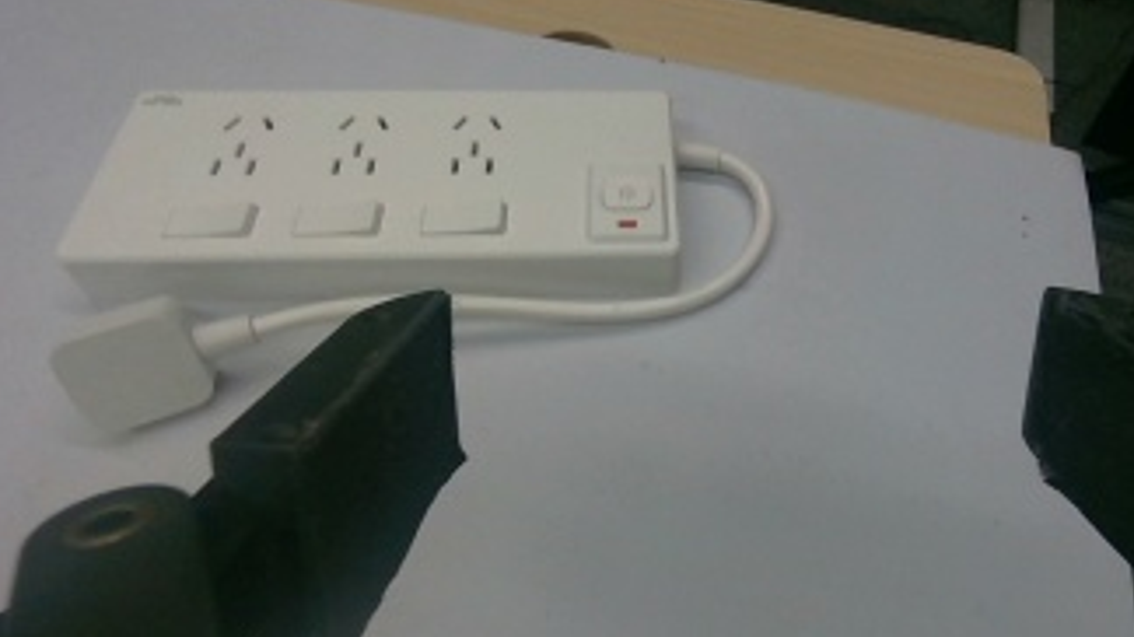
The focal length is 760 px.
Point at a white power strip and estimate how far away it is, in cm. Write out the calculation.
Position in the image: (271, 194)
Edge pixels: (84, 198), (672, 190)
Size in pixels = √((672 − 84)² + (198 − 190)²) = 588 px
Physical size ≈ 21.1 cm
Depth = focal length × physical size ÷ size in pixels = 760 × 21.1 ÷ 588 = 27.3 cm
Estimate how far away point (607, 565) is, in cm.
22.8
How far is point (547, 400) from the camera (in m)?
0.26
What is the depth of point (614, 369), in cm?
26.8
